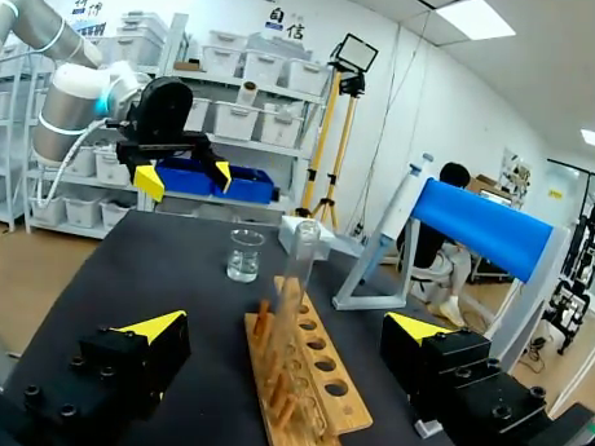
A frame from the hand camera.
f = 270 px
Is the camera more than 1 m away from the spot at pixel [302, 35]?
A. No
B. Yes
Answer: B
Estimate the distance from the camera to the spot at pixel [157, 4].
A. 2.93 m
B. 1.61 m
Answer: B
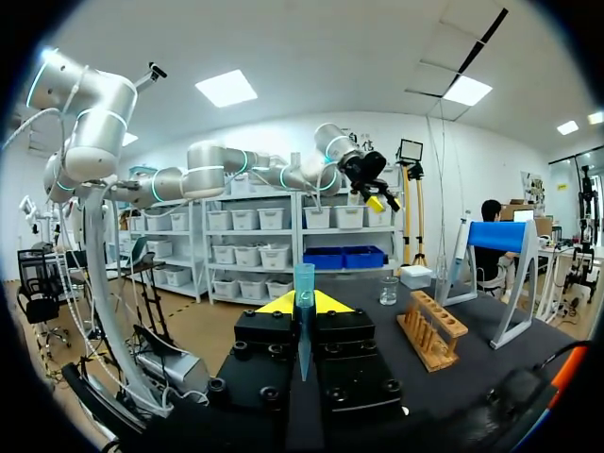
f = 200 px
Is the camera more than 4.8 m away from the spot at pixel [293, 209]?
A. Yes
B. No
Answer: B
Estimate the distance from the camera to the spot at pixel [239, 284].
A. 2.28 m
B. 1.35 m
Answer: A
